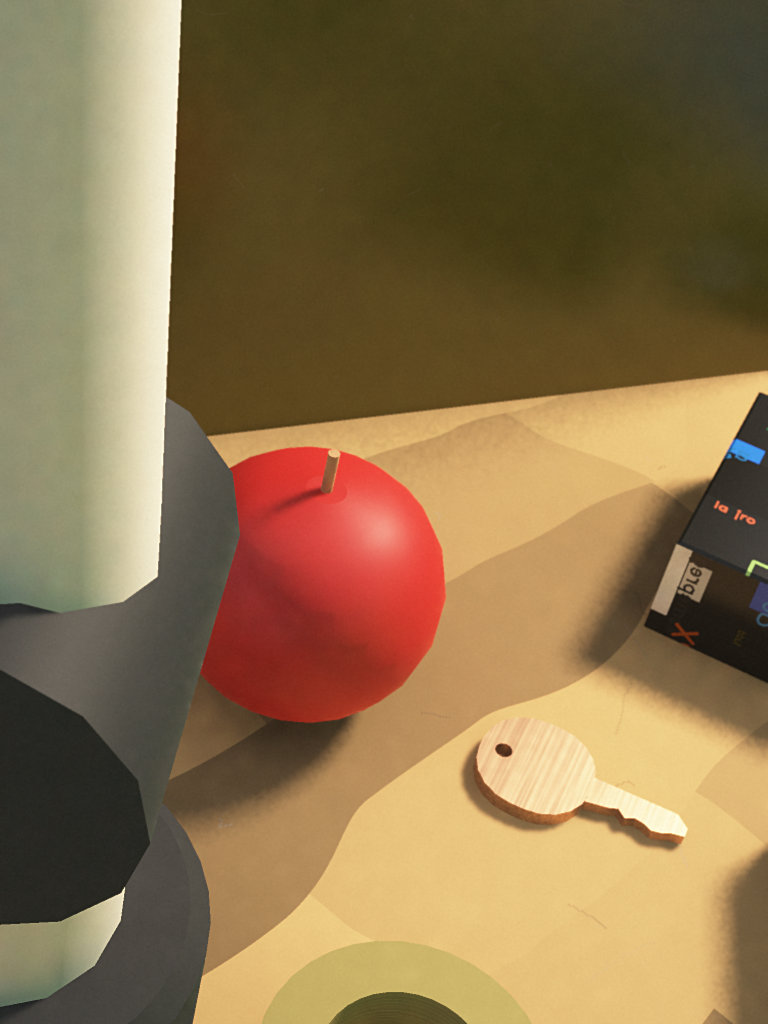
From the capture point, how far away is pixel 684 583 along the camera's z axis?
42.3 cm

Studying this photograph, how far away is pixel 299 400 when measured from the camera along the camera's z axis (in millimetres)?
464

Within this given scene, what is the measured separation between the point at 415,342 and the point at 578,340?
0.051m

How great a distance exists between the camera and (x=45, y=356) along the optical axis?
20.4 centimetres

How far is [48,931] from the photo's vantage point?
28.2cm

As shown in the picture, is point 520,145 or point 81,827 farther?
point 520,145

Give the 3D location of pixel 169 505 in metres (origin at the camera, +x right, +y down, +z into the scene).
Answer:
(-0.031, -0.001, 0.259)

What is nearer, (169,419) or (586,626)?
(169,419)

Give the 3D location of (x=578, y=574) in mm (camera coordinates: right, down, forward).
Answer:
(49, 16, 447)

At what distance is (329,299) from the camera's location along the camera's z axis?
44.3 cm

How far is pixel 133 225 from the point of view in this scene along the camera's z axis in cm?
20.1

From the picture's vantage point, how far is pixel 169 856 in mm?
321

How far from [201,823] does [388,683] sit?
4.9 cm

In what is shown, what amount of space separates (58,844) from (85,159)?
10.0 centimetres

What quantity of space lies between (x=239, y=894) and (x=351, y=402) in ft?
0.513

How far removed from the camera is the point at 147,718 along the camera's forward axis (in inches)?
9.38
